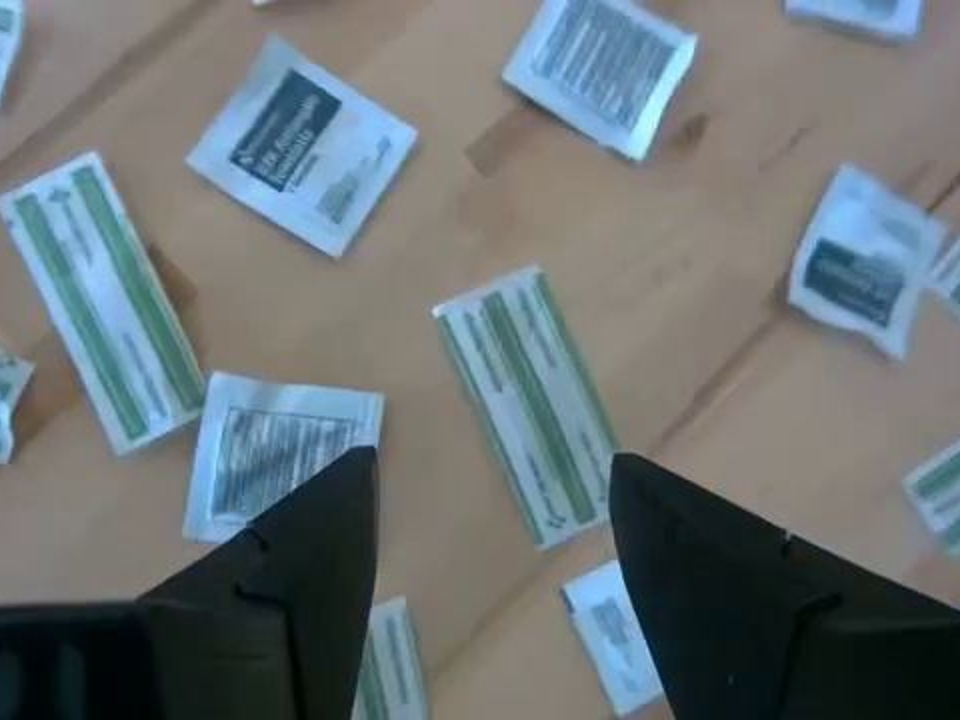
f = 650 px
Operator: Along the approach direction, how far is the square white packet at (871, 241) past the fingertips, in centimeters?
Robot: Around 14.0 centimeters forward.
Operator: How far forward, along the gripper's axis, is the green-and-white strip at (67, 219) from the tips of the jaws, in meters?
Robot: About 0.108 meters.
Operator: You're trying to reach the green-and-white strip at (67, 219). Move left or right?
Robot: I'm going with left.
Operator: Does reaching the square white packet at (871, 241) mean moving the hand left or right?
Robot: Right, I think.
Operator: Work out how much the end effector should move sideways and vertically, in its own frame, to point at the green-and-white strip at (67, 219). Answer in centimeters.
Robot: It's 12.9 centimeters left and 3.0 centimeters up in the gripper's frame.
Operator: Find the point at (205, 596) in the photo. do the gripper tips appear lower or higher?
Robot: The gripper tips are higher in the photo.
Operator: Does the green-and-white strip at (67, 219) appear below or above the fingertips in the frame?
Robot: In the frame, the green-and-white strip at (67, 219) is above the fingertips.
